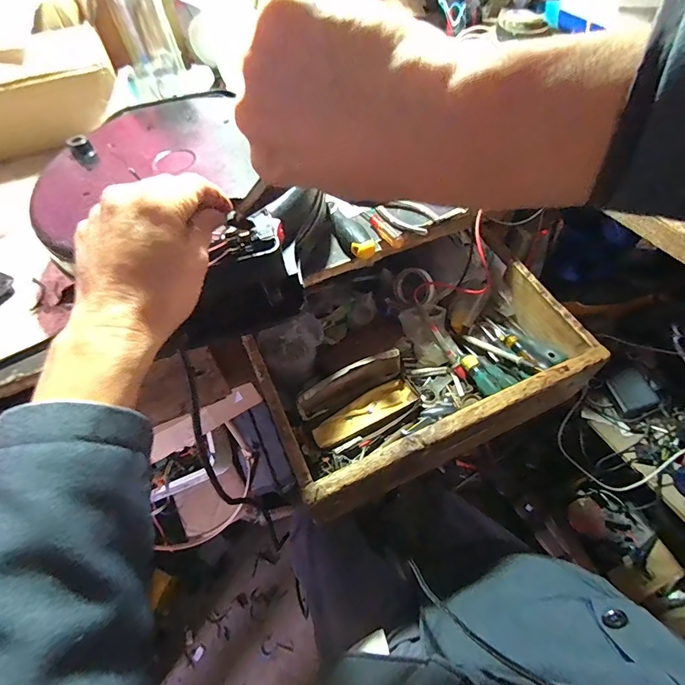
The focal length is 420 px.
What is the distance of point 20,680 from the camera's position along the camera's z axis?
0.573 feet

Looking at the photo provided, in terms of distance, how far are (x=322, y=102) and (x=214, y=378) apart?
471 millimetres

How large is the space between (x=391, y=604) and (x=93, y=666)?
459mm

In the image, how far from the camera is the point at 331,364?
0.603 metres

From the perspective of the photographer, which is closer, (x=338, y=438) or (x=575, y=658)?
(x=575, y=658)

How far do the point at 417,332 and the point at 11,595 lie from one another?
50.6cm

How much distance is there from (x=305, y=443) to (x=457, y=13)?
2.190 feet

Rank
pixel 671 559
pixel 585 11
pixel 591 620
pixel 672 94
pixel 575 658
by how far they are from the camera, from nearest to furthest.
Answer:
pixel 672 94 → pixel 575 658 → pixel 591 620 → pixel 585 11 → pixel 671 559

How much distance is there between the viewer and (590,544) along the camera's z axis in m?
0.794

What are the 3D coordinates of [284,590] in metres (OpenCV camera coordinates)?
(-0.135, 0.582, 0.985)

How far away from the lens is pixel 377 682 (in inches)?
17.00

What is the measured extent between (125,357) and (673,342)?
863mm

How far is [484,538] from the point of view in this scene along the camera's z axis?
59.8cm

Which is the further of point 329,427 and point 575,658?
point 329,427

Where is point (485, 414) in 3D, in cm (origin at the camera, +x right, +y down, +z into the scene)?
(15.7, 8.0, 46.3)

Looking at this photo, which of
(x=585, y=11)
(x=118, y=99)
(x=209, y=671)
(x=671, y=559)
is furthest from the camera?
(x=209, y=671)

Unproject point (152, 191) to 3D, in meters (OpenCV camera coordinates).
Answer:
(-0.117, -0.093, 0.258)

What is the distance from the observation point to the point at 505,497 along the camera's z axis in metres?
1.047

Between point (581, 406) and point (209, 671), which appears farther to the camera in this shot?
point (209, 671)

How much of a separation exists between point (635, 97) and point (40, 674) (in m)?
0.314

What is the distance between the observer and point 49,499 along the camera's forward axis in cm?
19.9

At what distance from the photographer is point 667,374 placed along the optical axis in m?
0.732

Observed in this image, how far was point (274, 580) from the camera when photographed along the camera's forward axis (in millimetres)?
1006
